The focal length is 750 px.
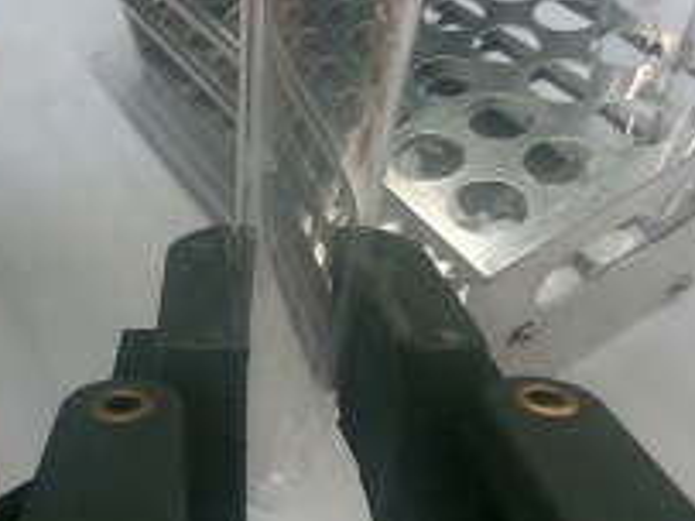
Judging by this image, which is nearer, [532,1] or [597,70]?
[597,70]

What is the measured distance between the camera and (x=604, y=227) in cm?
19.4

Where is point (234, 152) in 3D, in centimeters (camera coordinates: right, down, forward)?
(-4.9, -4.6, 31.7)

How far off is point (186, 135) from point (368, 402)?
0.864ft

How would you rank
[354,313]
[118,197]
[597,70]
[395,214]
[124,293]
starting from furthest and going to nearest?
1. [118,197]
2. [124,293]
3. [597,70]
4. [395,214]
5. [354,313]

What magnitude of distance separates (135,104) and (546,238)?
0.23 m

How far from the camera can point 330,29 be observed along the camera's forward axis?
6.6 centimetres

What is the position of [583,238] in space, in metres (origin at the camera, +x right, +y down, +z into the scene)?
(0.056, -0.005, 0.191)

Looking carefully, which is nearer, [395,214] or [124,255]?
[395,214]

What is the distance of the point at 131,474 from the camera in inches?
2.38

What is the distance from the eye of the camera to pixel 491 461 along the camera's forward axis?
72mm

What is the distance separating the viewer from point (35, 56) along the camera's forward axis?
1.241ft

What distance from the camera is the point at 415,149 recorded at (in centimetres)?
20.7

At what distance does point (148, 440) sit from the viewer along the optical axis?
0.07m

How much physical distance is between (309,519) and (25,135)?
231 mm

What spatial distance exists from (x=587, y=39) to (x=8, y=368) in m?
0.22

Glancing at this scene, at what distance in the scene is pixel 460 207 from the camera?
0.19 m
